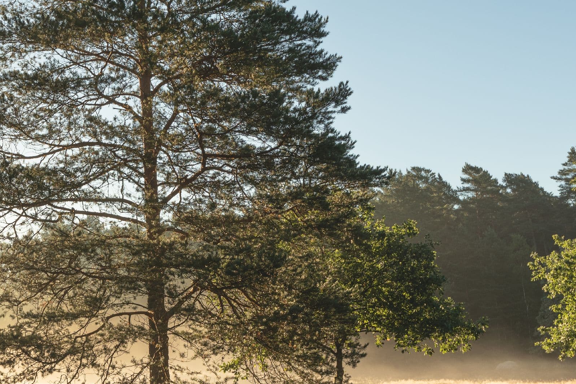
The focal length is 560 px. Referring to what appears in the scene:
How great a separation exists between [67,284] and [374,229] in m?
11.4

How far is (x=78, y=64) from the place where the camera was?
42.0 ft

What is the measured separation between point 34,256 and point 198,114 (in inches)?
186

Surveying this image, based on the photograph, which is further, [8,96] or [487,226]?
[487,226]

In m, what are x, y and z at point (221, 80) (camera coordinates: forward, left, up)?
(13.44, 1.64, 2.70)

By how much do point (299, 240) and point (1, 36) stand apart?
8.44m

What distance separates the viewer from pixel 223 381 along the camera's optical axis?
12236 millimetres

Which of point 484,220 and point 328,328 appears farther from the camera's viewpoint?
point 484,220

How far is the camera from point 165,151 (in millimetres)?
12745

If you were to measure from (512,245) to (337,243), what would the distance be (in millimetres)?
46438

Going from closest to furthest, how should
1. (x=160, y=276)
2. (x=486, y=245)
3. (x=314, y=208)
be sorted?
1. (x=160, y=276)
2. (x=314, y=208)
3. (x=486, y=245)

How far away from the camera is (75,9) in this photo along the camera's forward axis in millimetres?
11985

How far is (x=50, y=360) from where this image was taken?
36.4 ft

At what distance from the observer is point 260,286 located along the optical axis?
12.0 m

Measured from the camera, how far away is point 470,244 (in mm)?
56909

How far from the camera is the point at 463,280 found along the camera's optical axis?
184 feet

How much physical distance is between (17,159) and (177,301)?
497cm

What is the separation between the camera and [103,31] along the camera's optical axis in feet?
39.0

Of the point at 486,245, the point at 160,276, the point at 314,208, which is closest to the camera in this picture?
the point at 160,276

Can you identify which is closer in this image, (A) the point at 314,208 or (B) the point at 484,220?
(A) the point at 314,208

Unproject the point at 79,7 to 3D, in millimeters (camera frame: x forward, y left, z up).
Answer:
(12550, 4898, 4347)

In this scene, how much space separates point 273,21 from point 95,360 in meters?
8.45

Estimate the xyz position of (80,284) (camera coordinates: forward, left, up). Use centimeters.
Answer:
(1182, 453, -202)
